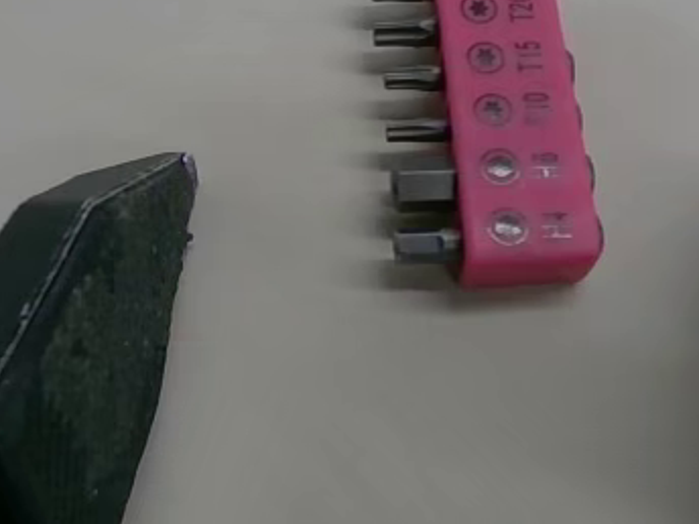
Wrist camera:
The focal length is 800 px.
distance from camera to the pink bit holder at (492, 104):
10.0 centimetres
pixel (506, 122) depth from viewpoint:
9.9 centimetres
pixel (608, 342) depth:
9.6 centimetres
depth to pixel (322, 317):
10.0 centimetres
pixel (334, 254) depth value:
10.3 centimetres
